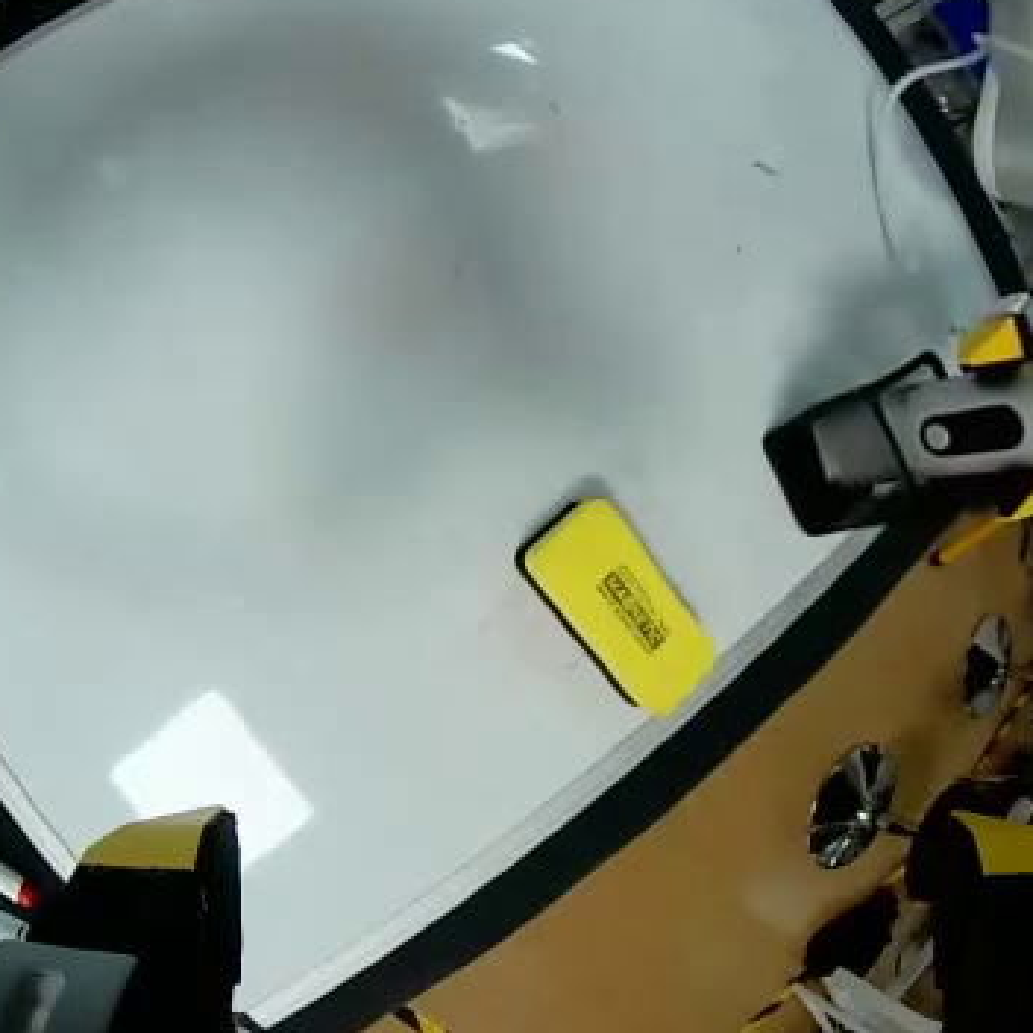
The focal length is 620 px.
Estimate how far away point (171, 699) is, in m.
0.226
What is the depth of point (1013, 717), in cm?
201.6
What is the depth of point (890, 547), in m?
0.423
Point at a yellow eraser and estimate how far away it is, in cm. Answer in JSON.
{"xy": [588, 564], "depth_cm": 28.5}
